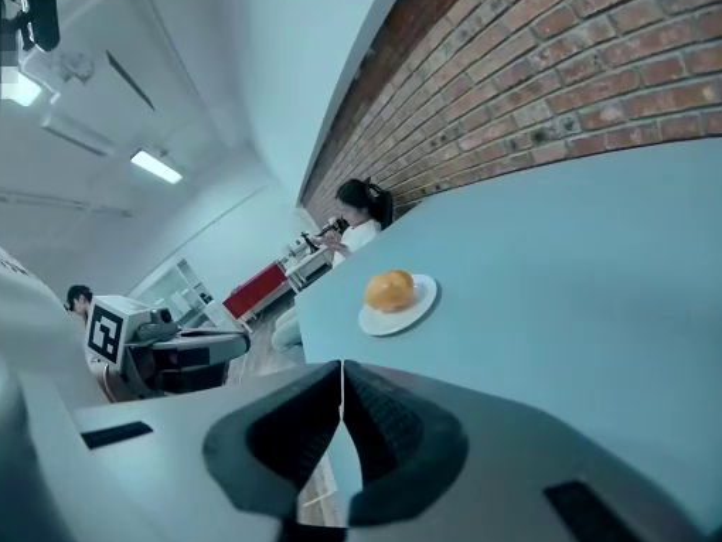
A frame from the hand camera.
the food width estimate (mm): 77
